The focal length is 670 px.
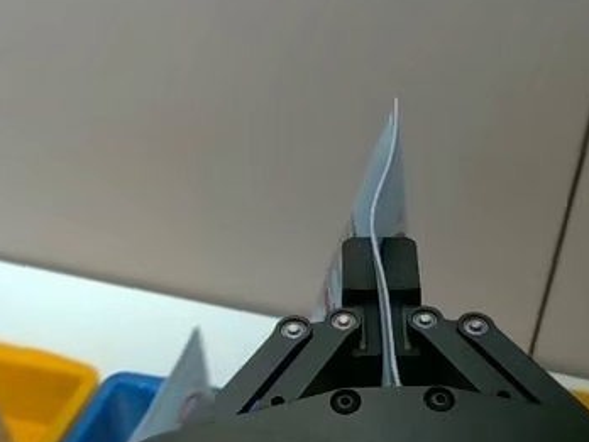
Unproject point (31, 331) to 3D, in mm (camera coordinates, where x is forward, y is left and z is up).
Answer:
(613, 230, -96)

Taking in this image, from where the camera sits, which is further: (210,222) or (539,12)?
(210,222)

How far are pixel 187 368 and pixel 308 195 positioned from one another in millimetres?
226

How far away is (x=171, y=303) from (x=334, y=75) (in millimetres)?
291

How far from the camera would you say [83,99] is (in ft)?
1.783

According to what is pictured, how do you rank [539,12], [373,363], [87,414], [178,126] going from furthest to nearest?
[178,126] > [87,414] > [539,12] > [373,363]

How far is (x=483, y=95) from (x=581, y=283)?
18.2 centimetres

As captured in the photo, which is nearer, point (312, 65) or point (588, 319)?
point (312, 65)

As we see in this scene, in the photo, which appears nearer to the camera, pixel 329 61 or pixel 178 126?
pixel 329 61

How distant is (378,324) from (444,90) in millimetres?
324

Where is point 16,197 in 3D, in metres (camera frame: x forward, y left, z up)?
(0.634, 0.254, 0.023)

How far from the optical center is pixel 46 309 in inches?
24.97

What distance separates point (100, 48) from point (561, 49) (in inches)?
13.15

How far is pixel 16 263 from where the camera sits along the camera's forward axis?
26.96 inches

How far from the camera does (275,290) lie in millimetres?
612

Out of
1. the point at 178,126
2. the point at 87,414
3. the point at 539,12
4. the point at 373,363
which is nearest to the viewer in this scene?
the point at 373,363

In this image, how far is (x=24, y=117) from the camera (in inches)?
22.56

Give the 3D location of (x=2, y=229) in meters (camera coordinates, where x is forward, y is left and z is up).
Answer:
(0.664, 0.278, -0.007)

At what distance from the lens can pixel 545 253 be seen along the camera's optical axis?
1.661 ft

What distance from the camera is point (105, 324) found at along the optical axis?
621mm

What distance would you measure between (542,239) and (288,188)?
0.666ft

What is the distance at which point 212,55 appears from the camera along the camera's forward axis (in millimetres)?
485

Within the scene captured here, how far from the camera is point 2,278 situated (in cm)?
66.1
